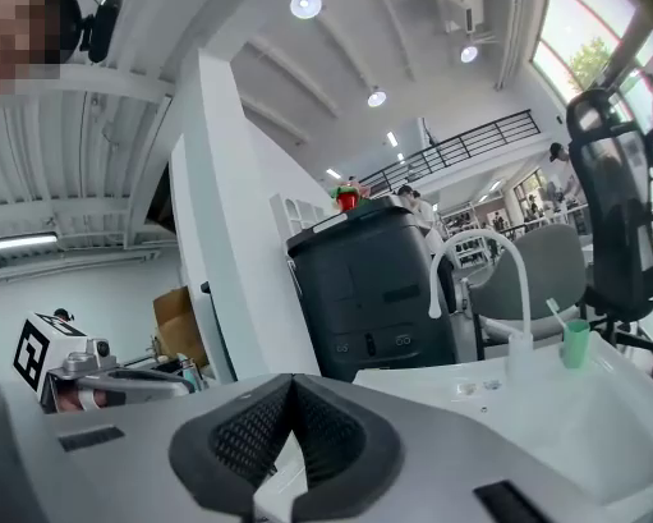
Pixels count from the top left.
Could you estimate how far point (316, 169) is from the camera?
About 6.028m.

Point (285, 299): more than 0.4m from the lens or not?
Yep.

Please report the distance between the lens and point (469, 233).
About 0.372m.

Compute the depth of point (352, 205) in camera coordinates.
About 0.680m.

